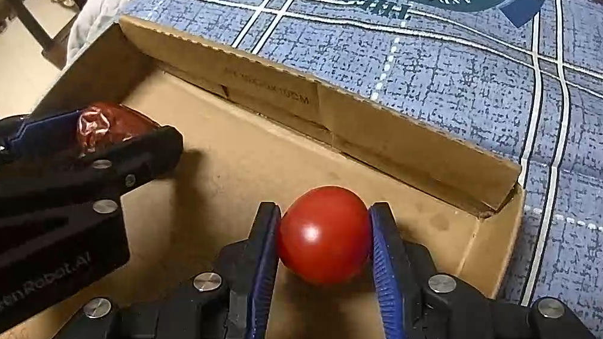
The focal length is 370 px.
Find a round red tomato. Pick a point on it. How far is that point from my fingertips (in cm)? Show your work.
Where the fingertips would meet: pixel (322, 219), depth ≈ 12.9 cm
Round red tomato: pixel (323, 232), depth ≈ 10.0 cm
Ahead = object depth - fingertip depth = 10.0 - 12.9 = -2.9 cm
Right of the fingertips ≈ 0.0 cm
Down from the fingertips ≈ -0.4 cm
Total distance = √(ahead² + right² + down²) = √((-2.9)² + 0.0² + (-0.4)²) = 2.9 cm
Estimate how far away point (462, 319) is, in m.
0.063
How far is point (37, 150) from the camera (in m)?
0.130
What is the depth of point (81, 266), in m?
0.073
